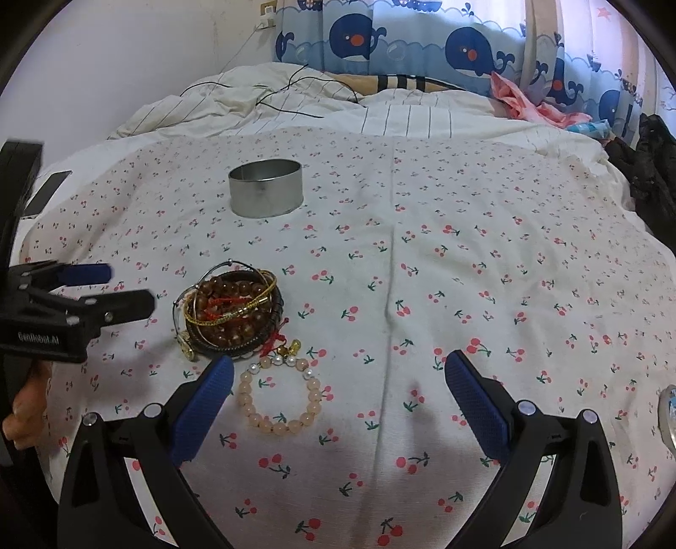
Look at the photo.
Tell me the distance from the camera to the point at (186, 346). In mm, please. Answer: 163
Tell me the distance from the camera to the point at (352, 351). In mm, please. Answer: 174
Tell me the distance from the camera to the point at (129, 174). In mm, please. Answer: 364
Tell me the distance from the camera to the point at (381, 228). In mm, please. Answer: 254
Tell me the distance from the camera to the point at (164, 336). In mm, please. Answer: 180
Tell me the distance from the camera to the point at (413, 425). In mm, please. Answer: 126
Tell me how far into the scene the point at (189, 299) sits, measured from the camera. In mm, please. Answer: 180
How far do you reckon the point at (189, 299) is from the point at (129, 174)? In mm, please. Answer: 429
